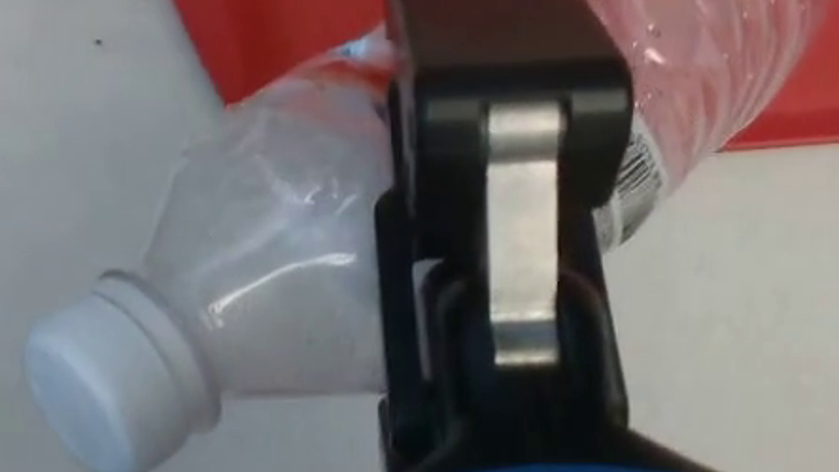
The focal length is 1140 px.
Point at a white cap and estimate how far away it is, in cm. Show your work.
Location: (118, 380)
Edges: (67, 308), (169, 453)
Size in the image = sqrt((169 - 67)^2 + (453 - 308)^2) = 177 px
Real size: about 3.8 cm
Distance from the camera = focal length * real size / size in the image = 1140 * 3.8 / 177 = 24.5 cm
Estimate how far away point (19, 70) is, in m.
0.49
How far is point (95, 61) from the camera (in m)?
0.48
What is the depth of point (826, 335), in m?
0.49
